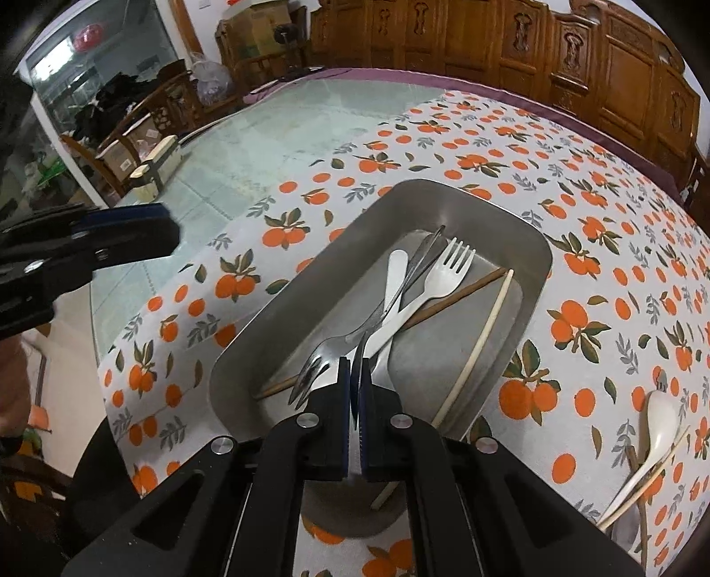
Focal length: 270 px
is the steel tray located at column 444, row 199 further away than 400mm from cam
True or false?

false

I wonder if the spot at pixel column 451, row 336 is further away from the camera than the spot at pixel column 344, row 484. True or false?

true

Quick one: depth of the spot at pixel column 355, row 493?

~135mm

